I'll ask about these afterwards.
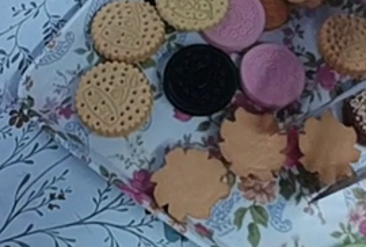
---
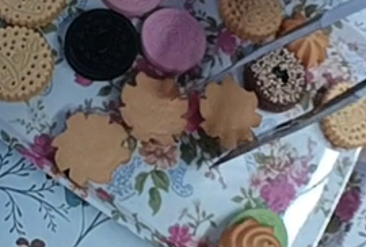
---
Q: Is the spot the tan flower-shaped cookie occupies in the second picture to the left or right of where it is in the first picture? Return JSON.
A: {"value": "left"}
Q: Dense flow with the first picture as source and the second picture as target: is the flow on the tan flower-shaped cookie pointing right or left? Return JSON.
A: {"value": "left"}
